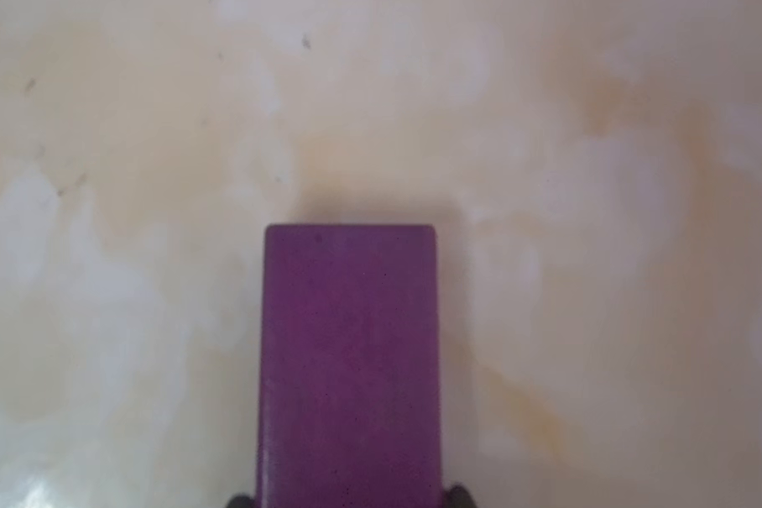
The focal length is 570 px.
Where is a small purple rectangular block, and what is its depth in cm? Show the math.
Position in the image: (350, 411)
Edges: (258, 434), (439, 437)
Size in pixels = √((439 - 258)² + (437 - 434)²) = 181 px
True size ≈ 2.9 cm
Depth = focal length × true size / size in pixels = 570 × 2.9 / 181 = 9.1 cm
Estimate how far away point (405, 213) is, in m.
0.110
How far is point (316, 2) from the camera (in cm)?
12.0
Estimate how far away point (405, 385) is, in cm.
9.1
